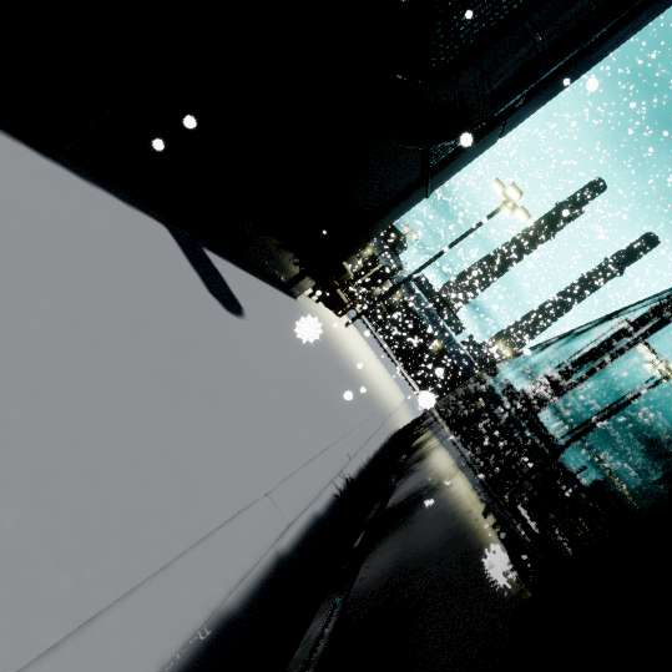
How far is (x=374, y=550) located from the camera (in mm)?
1866

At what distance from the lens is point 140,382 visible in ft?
10.3

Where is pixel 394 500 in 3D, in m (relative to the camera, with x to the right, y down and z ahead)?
(0.40, 1.11, 2.66)

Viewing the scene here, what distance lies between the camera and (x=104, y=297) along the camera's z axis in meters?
3.47

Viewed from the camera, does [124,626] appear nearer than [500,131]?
Yes

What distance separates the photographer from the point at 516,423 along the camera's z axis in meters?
2.35

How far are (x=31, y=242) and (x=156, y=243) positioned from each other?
2.26 m

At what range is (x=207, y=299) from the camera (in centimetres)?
556

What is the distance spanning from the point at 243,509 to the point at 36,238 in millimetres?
2668

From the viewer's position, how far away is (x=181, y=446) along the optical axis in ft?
9.97

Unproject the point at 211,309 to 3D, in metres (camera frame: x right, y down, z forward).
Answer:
(-1.69, -0.35, 5.47)

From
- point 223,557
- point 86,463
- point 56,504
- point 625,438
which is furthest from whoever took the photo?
point 223,557

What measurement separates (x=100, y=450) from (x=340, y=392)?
6.87 metres

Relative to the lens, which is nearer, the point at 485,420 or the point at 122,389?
the point at 122,389

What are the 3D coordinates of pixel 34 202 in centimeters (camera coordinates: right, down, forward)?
(-260, -115, 354)

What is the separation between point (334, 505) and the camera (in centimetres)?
518

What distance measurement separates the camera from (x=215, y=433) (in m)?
3.53

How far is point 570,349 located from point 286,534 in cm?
325

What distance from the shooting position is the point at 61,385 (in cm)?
246

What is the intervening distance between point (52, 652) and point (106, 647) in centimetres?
21

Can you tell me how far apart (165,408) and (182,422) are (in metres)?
0.18

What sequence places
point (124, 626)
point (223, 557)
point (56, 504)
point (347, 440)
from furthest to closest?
1. point (347, 440)
2. point (223, 557)
3. point (56, 504)
4. point (124, 626)

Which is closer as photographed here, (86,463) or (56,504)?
(56,504)
